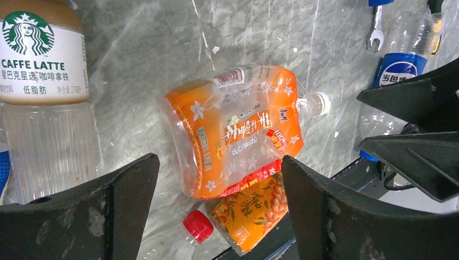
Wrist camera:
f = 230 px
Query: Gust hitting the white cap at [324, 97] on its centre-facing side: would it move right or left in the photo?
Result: Right.
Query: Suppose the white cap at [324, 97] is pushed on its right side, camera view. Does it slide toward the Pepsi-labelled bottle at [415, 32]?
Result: No.
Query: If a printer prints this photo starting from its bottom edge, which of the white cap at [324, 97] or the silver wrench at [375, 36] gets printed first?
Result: The white cap.
